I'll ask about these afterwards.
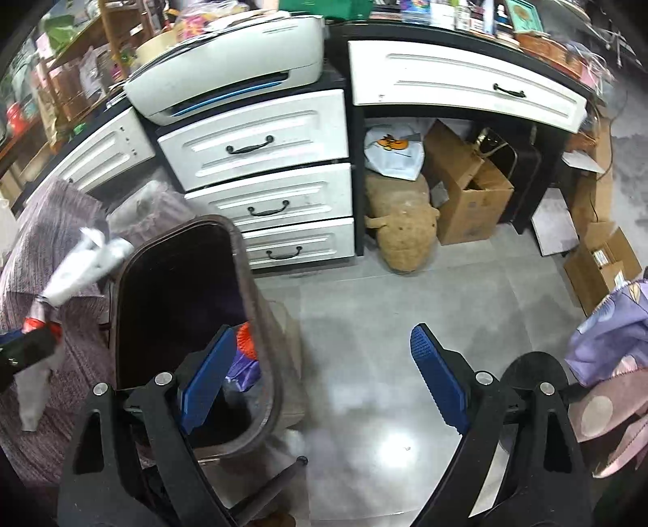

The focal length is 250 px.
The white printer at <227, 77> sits 13 inches from the camera.
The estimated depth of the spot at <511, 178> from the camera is 27 inches.
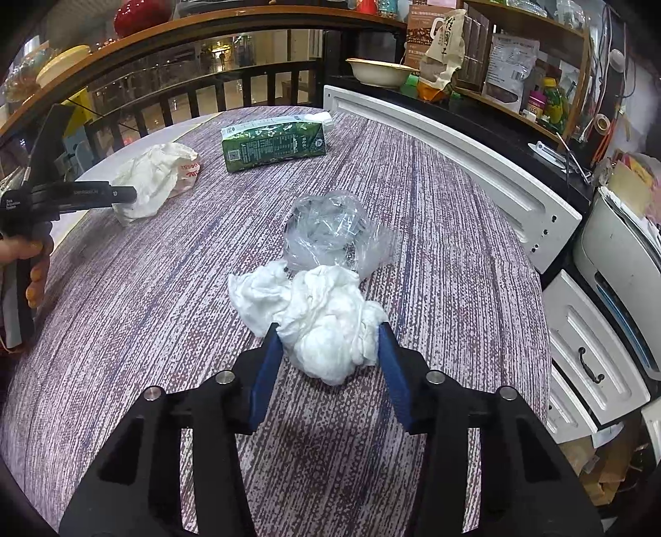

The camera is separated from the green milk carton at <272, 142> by 10 inches.
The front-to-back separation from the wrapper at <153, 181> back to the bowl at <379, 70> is 11 inches.
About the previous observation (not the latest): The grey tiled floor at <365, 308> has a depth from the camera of 31 inches.
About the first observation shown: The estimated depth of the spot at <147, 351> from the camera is 11 inches.
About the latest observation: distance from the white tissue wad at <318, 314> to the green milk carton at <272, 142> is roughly 9 inches
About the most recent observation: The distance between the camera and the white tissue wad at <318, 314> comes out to 5 inches.
